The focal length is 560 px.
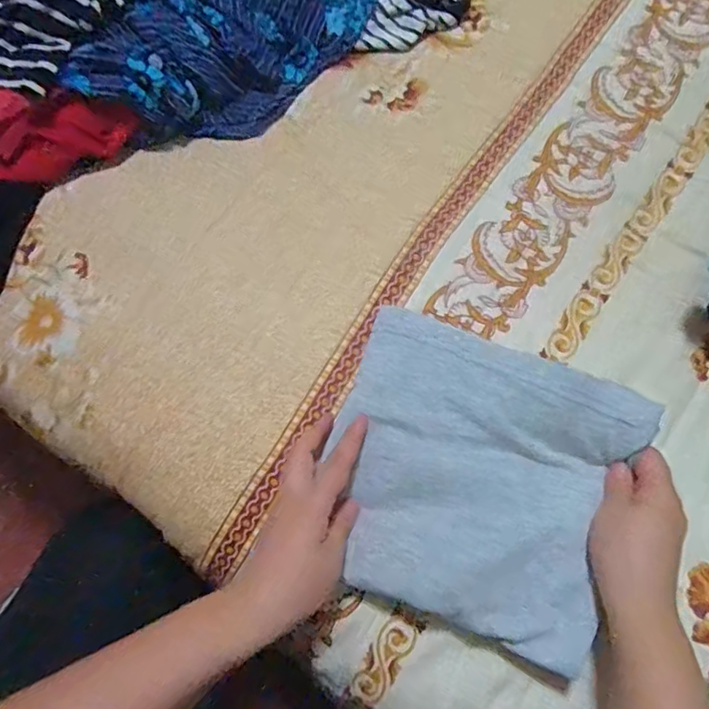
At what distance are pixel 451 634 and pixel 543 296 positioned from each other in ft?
0.901

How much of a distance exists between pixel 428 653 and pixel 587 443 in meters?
0.189

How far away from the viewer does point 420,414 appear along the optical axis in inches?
16.21

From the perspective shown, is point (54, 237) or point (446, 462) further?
point (54, 237)

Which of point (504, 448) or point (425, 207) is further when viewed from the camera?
point (425, 207)

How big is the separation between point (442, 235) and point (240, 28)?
276 millimetres

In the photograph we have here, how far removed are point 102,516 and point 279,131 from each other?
378mm

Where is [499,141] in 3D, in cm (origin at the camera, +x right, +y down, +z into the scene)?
(13.3, -19.4, 51.7)

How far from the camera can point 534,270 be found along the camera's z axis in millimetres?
476

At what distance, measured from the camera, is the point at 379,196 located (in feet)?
1.658

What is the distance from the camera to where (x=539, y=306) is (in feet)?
1.529

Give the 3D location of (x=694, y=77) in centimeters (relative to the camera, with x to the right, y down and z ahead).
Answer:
(32.0, -26.0, 52.6)

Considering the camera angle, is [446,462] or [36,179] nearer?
[446,462]

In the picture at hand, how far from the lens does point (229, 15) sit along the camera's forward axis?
54.4 centimetres

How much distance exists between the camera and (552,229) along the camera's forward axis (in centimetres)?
48.9

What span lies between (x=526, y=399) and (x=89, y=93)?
438 mm

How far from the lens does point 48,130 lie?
49.7 centimetres

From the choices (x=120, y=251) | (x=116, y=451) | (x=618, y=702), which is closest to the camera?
(x=618, y=702)

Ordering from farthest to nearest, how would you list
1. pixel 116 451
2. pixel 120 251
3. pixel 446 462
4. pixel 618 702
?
pixel 120 251 → pixel 116 451 → pixel 446 462 → pixel 618 702

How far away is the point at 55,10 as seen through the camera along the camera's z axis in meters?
0.508

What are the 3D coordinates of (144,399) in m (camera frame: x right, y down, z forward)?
(-0.168, 0.036, 0.457)

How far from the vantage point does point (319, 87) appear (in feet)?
1.836

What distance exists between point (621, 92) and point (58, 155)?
0.513 metres
